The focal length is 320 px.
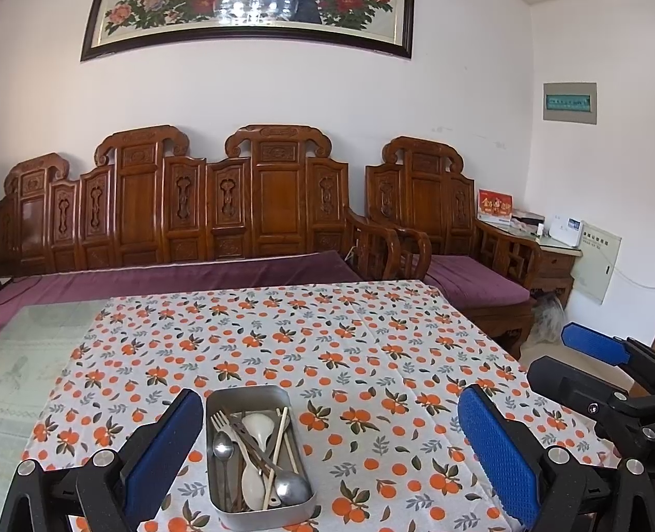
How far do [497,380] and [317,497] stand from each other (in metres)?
0.435

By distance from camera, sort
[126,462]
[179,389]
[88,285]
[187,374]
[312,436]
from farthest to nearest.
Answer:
[88,285] > [187,374] > [179,389] > [312,436] > [126,462]

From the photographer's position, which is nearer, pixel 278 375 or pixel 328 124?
pixel 278 375

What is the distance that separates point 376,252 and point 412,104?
3.269ft

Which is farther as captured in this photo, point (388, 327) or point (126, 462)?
point (388, 327)

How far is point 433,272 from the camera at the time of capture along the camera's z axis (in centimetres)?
135.5

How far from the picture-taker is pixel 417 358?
2.047ft

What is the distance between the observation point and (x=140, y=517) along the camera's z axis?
53mm

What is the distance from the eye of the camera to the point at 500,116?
1.724 m

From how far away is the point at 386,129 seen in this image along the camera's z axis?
1616 millimetres

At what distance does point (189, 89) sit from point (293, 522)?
67.43 inches

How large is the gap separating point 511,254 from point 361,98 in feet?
3.728

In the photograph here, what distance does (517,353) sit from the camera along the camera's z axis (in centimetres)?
139.6

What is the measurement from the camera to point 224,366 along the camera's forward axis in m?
0.562

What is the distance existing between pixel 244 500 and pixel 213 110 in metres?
1.593

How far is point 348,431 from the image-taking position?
1.426ft

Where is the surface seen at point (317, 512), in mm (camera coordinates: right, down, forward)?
(-13, 295, 299)

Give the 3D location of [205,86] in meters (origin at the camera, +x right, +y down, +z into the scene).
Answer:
(-0.604, -0.916, 1.329)

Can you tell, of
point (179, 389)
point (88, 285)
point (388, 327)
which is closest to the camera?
point (179, 389)

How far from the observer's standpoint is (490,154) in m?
1.796

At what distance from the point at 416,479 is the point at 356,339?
365mm

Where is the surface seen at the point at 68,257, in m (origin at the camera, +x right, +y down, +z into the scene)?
(-1.349, -0.087, 1.254)
